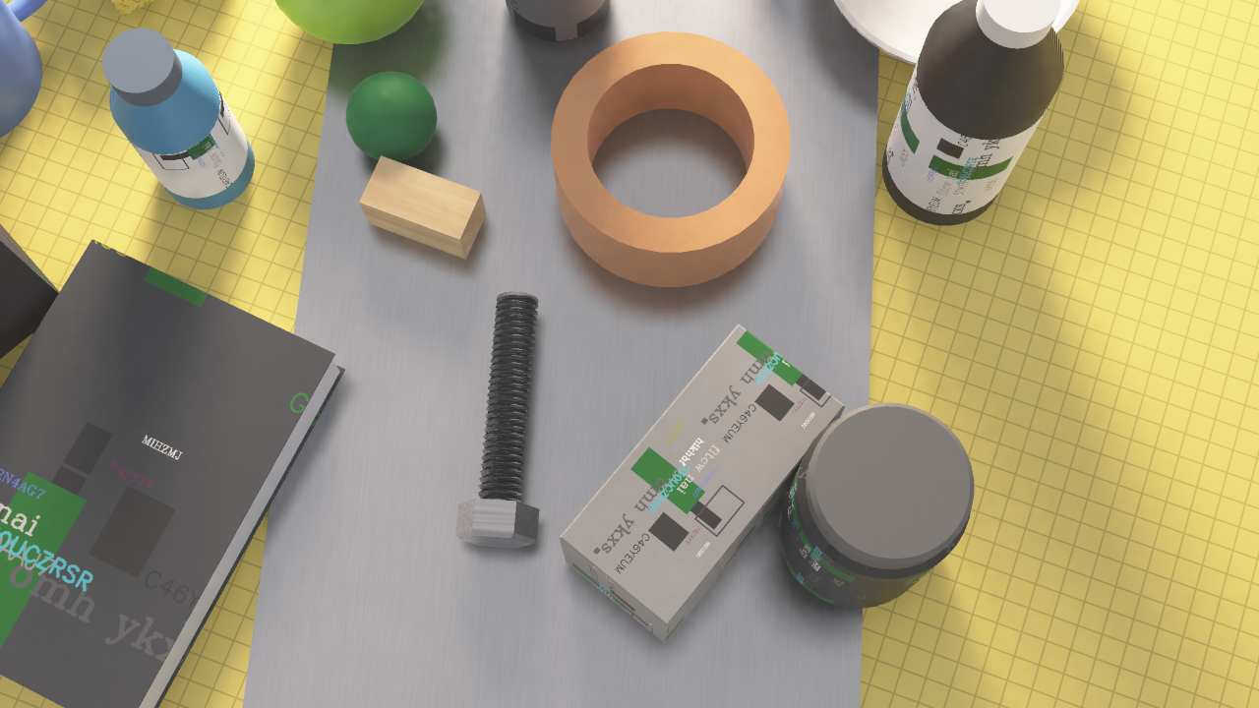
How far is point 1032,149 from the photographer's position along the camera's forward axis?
770mm

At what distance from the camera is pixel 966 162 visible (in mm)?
687

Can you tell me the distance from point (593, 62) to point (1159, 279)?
0.285 m

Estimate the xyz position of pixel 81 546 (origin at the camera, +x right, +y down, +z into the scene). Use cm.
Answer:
(-23.8, 8.4, 69.0)

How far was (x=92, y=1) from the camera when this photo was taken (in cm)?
79.6

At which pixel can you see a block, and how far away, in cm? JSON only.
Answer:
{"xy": [423, 206], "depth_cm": 73.3}

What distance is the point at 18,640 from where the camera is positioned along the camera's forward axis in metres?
0.679

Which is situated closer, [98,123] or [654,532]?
[654,532]

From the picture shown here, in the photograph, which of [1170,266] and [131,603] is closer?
[131,603]

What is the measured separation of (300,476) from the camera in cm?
72.5

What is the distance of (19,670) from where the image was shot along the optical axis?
67.5 cm

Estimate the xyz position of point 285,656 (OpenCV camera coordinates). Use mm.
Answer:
(-152, 134, 703)

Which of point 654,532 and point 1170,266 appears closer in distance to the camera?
point 654,532

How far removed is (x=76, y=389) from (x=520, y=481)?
203 millimetres

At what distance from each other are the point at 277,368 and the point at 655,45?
0.743ft

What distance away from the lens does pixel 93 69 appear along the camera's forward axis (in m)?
0.786

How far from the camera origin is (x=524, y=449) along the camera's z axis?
0.711m

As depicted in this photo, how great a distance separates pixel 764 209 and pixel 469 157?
15.3cm
